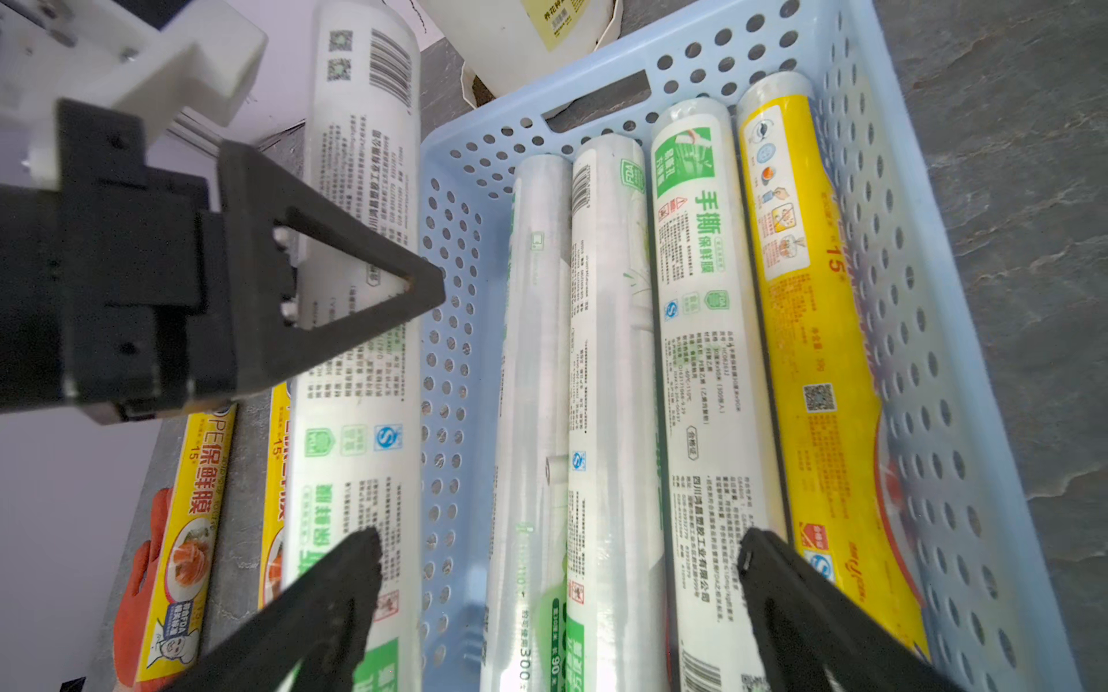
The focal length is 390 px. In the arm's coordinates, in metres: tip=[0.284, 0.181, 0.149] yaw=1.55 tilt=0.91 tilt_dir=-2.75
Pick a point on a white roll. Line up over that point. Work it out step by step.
White roll: at (354, 432)
Where the gripper would land: (654, 528)
Gap right in the image ≈ -0.080 m
Gap up in the image ≈ 0.032 m
Image right, in the arm's axes = (cos(yaw), sin(yaw)) = (cos(1.55), sin(1.55)) = (0.021, 1.000)
Image up, in the arm's axes = (-sin(yaw), cos(yaw)) = (-1.000, 0.021)
Move = gap right · image right + gap up · image up = -0.080 · (0.021, 1.000) + 0.032 · (-1.000, 0.021) = (-0.034, -0.079) m
New position = tip + move = (0.284, 0.181) + (-0.034, -0.079) = (0.250, 0.102) m
Length of the move = √((-0.034)² + (-0.079)²) = 0.086 m
Already lined up (within 0.02 m)? 0.086 ≥ 0.02, so no
